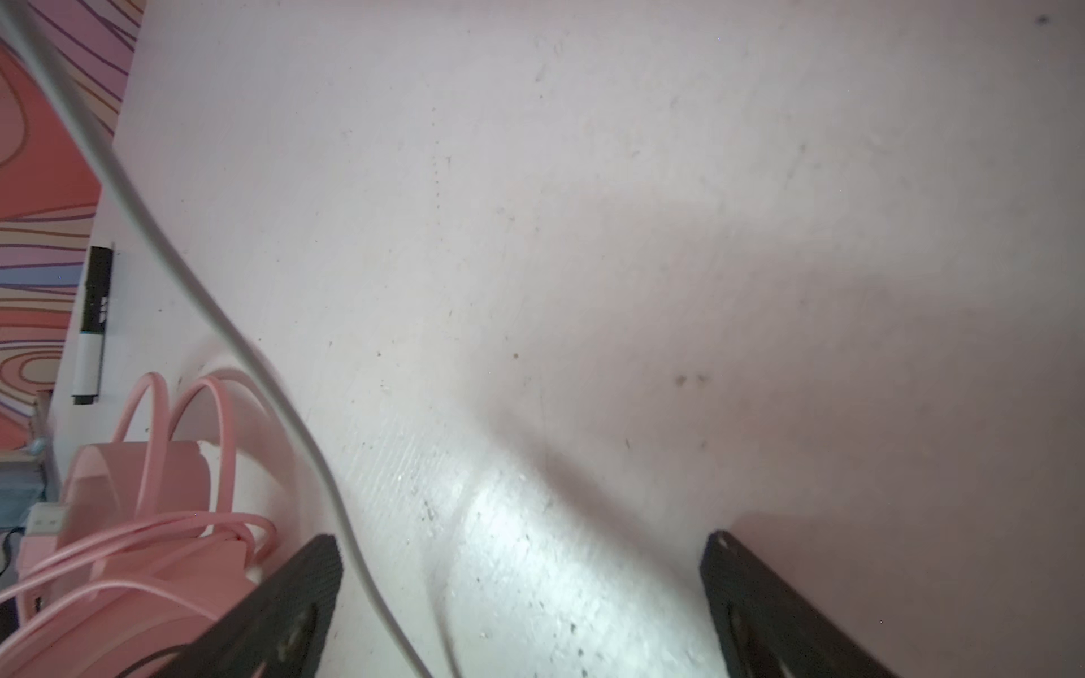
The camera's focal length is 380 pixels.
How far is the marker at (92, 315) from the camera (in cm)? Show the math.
Actual size ≈ 14.5 cm
Edges: (83, 404), (100, 247)
Apparent size = sqrt((100 - 83)^2 + (404 - 247)^2) = 158 px
Depth = focal length * actual size / apparent size = 380 * 14.5 / 158 = 34.9 cm
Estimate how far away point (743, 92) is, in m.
0.10
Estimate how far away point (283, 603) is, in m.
0.07
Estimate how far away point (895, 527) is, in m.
0.08
